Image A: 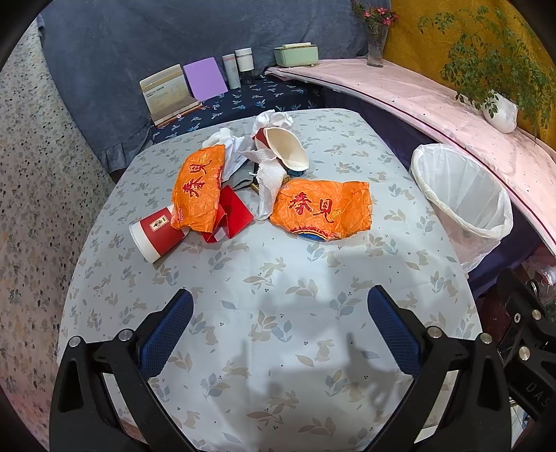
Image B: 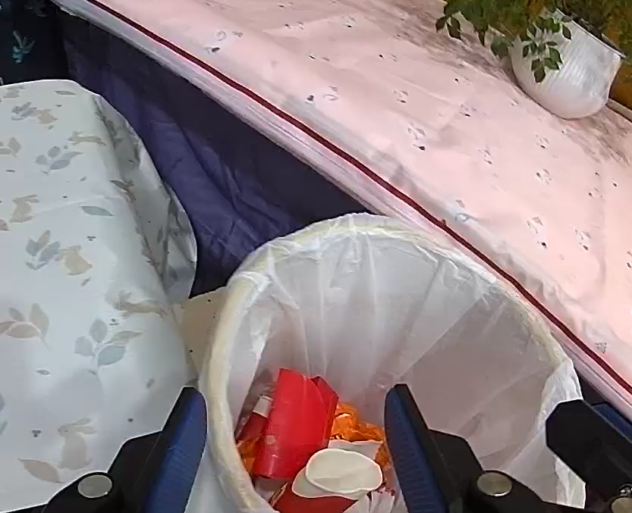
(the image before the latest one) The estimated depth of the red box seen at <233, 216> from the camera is 12 inches.
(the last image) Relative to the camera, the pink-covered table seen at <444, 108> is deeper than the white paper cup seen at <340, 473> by 5 inches.
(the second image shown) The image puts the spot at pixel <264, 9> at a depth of 19 inches.
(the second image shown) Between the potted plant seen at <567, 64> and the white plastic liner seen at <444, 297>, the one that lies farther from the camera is the potted plant.
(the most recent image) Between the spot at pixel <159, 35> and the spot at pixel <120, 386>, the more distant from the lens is the spot at pixel <159, 35>.
